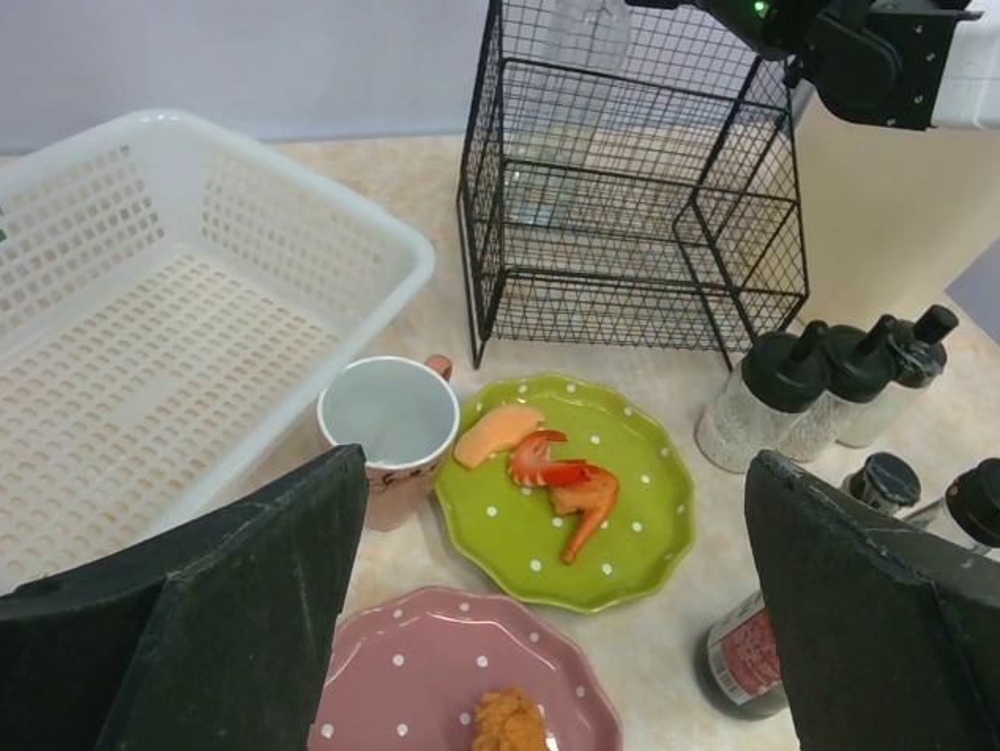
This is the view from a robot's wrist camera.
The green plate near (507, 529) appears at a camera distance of 47.3 cm.
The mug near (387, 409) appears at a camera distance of 44.5 cm.
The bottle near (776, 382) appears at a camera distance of 49.0 cm.
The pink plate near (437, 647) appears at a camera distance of 41.1 cm.
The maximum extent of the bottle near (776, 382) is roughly 14.3 cm.
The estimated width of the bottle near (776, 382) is 5.9 cm.
